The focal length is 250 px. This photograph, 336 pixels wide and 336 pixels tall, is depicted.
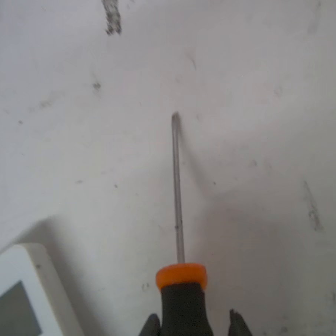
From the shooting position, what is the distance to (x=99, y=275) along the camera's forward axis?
127 mm

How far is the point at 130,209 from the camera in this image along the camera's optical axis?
5.11 inches

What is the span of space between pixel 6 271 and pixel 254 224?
11.9 cm

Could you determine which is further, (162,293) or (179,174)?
(179,174)

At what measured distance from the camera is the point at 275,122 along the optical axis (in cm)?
11.6

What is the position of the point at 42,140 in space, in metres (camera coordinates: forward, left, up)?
(0.156, 0.072, 0.015)

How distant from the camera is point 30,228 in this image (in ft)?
0.480

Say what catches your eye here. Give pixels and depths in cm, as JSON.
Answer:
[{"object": "screwdriver", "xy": [178, 188], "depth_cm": 12.4}]

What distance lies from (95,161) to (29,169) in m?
0.042

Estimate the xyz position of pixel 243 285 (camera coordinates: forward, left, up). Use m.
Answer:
(0.105, -0.034, -0.049)

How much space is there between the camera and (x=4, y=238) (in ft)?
0.493

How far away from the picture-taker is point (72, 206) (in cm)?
14.1

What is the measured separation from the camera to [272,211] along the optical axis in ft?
0.353

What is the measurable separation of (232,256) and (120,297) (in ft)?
0.190

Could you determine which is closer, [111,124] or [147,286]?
[147,286]

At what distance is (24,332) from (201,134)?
0.117 m

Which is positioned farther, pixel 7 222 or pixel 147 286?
pixel 7 222

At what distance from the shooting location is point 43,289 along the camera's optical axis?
4.64 inches
